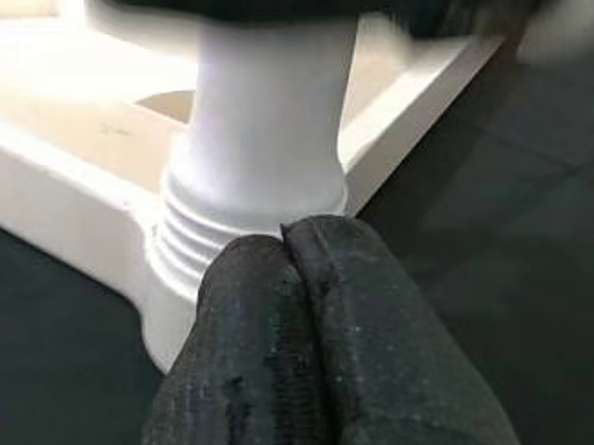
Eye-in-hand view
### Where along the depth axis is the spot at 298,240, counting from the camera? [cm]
9.1cm

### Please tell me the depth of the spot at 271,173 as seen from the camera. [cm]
15.9cm

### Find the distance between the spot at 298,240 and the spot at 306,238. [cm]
0.1cm

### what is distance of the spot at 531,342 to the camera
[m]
0.247m

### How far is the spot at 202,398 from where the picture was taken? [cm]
6.4cm

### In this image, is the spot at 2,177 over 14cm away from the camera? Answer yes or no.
yes

